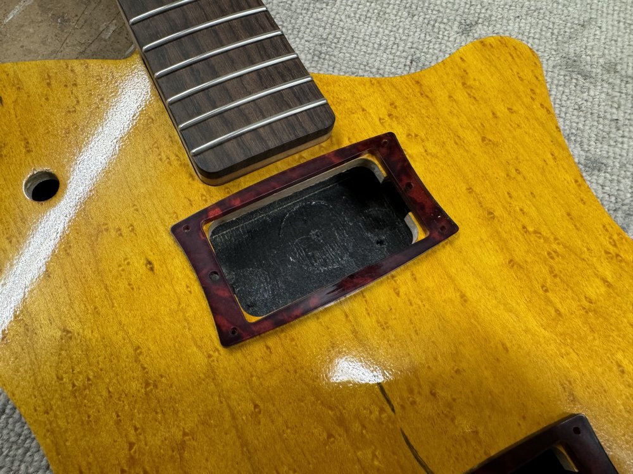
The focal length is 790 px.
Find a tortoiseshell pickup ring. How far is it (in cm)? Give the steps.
Position in the image: (336, 290)
Endpoints: (202, 285), (425, 186)
Size in the image = √((425 − 202)² + (285 − 186)²) = 244 px
Real size ≈ 8.8 cm
Depth = focal length × real size ÷ size in the image = 790 × 8.8 ÷ 244 = 28.5 cm
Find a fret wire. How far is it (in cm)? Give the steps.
Position in the image: (257, 125)
Endpoints: (191, 151), (325, 100)
Size in the image = √((325 − 191)² + (151 − 100)²) = 143 px
Real size ≈ 5.3 cm
Depth = focal length × real size ÷ size in the image = 790 × 5.3 ÷ 143 = 29.3 cm
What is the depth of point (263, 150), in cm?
28.7
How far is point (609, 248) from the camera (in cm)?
29.6
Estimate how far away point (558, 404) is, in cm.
27.6
